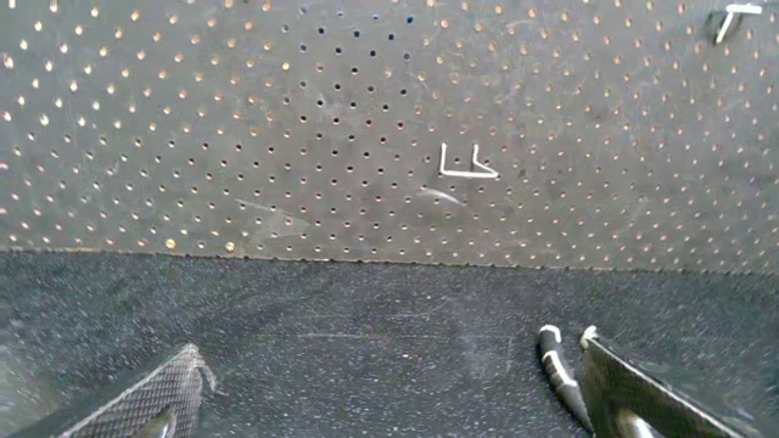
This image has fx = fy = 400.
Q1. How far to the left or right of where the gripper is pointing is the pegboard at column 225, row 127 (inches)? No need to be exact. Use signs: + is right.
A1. -5

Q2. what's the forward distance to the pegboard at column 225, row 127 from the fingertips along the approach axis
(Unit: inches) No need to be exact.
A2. 9

